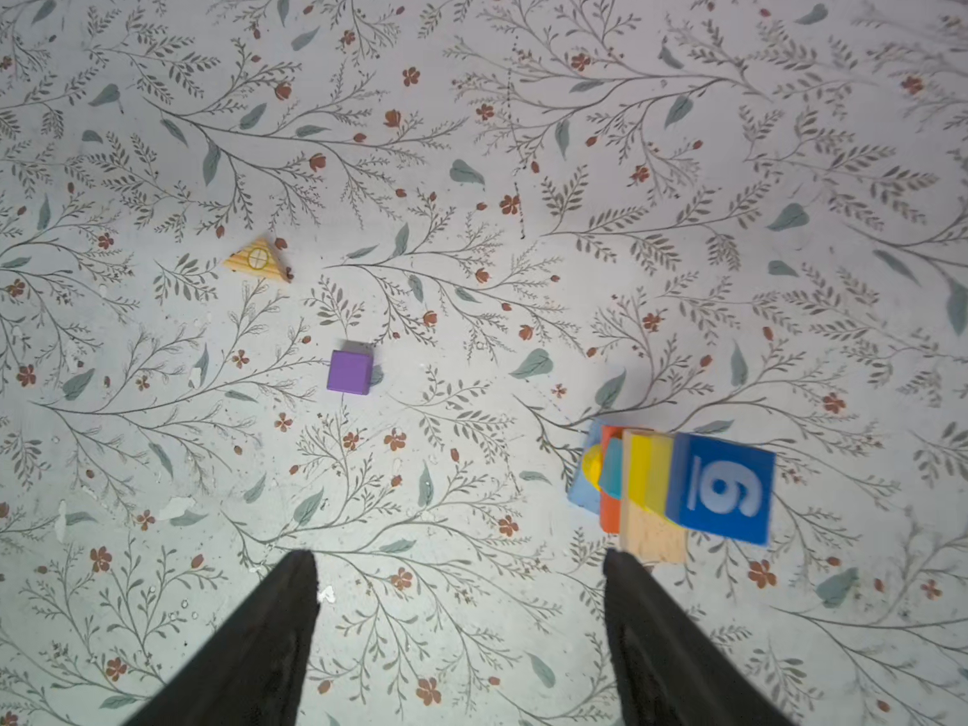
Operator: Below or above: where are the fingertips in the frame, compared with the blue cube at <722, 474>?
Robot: below
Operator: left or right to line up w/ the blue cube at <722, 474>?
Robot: right
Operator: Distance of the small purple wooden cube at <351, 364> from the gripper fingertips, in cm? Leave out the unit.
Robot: 26
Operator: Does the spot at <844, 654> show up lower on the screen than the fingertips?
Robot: yes
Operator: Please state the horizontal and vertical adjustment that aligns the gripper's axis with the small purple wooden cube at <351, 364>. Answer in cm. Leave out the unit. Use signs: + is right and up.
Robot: [-8, -8]
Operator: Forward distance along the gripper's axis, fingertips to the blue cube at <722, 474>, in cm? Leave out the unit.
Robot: 5
